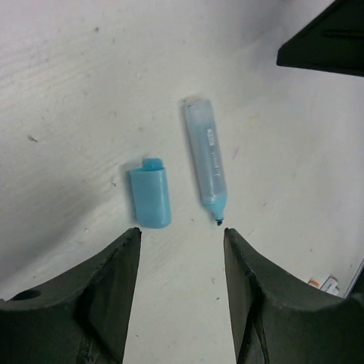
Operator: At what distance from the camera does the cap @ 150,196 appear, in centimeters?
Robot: 18.9 cm
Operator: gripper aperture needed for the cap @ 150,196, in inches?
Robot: 1.0 in
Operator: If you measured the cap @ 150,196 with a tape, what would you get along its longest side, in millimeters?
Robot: 47 mm
